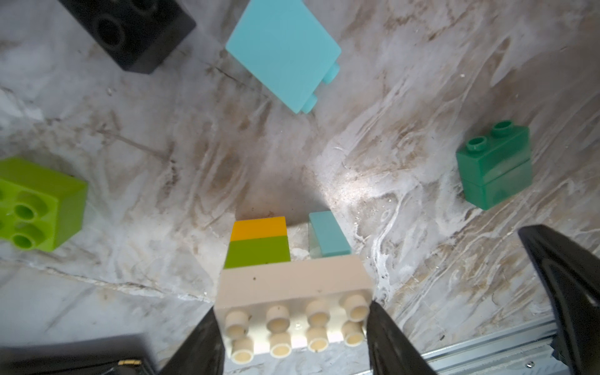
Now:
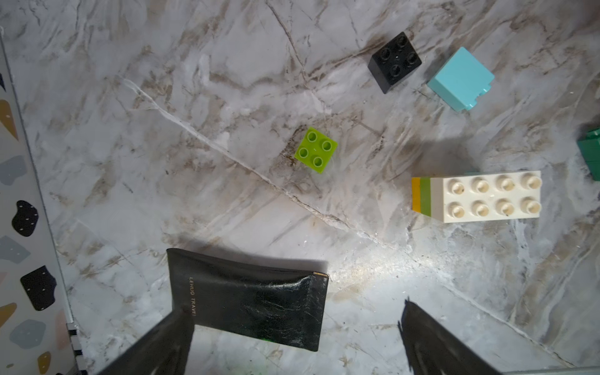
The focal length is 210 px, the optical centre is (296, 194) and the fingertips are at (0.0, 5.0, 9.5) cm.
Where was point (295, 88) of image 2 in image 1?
out of view
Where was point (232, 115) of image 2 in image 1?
out of view
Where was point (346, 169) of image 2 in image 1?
[124, 219]
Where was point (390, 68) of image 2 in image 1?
[97, 25]
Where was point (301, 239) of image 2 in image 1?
[95, 317]
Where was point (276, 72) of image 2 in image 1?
out of view
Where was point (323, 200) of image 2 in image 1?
[105, 266]
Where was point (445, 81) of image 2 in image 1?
[245, 61]
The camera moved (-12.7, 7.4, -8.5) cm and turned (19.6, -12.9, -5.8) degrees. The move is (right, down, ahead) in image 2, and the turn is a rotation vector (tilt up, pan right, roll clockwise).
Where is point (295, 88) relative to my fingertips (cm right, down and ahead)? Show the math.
Match in image 1: out of view, so can't triangulate
Estimated depth ≈ 21.7 cm
Right of the camera ≈ -0.1 cm
Down from the camera ≈ -10.3 cm
Offset = (right, down, depth) − fingertips = (-0.1, -10.3, 21.7) − (0.0, 5.0, 9.5) = (-0.1, -15.3, 12.2) cm
Between the fingers? no
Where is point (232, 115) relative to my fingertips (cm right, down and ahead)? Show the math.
Match in image 1: out of view, so can't triangulate
Estimated depth ≈ 22.8 cm
Right of the camera ≈ -6.9 cm
Down from the camera ≈ -8.0 cm
Offset = (right, down, depth) − fingertips = (-6.9, -8.0, 22.8) − (0.0, 5.0, 9.5) = (-6.9, -13.0, 13.3) cm
Between the fingers? no
